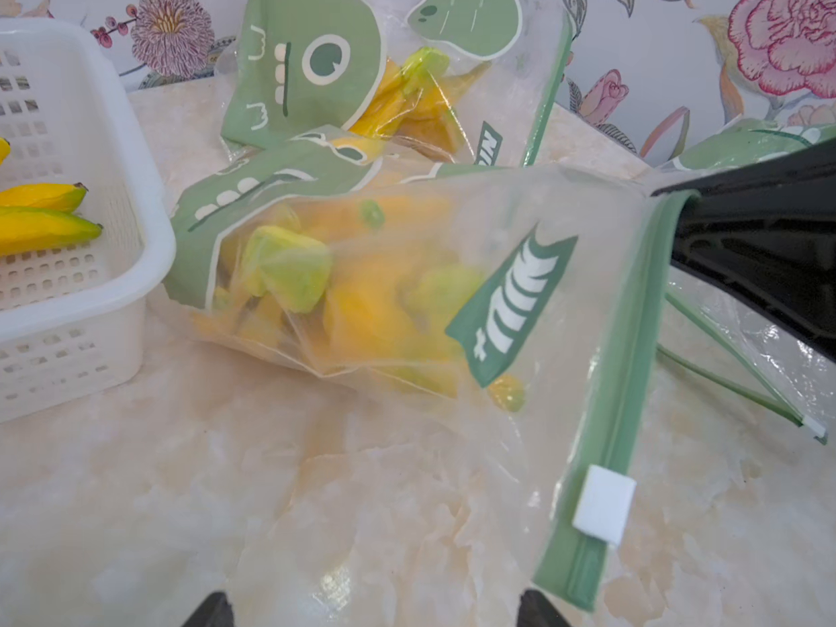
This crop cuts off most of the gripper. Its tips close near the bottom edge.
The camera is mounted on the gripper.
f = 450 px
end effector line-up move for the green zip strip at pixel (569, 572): 43 mm to the right, 2 mm up.
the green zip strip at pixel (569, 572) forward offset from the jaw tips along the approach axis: 9 mm.
